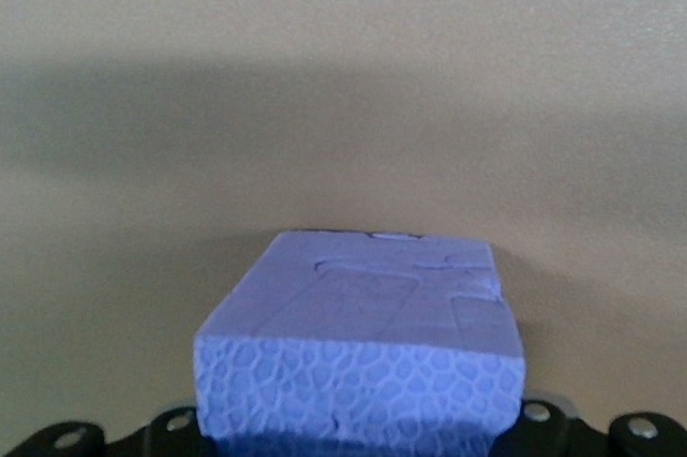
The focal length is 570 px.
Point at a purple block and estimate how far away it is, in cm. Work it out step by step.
Pixel: (361, 349)
Opposite edges: (195, 364), (523, 364)
Size in the image = 523 - 195 = 328 px
Physical size ≈ 6.0 cm
Depth = focal length × physical size / size in the image = 570 × 6.0 / 328 = 10.4 cm
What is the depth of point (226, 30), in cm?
15.3
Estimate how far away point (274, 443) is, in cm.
10.7
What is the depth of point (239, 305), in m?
0.117
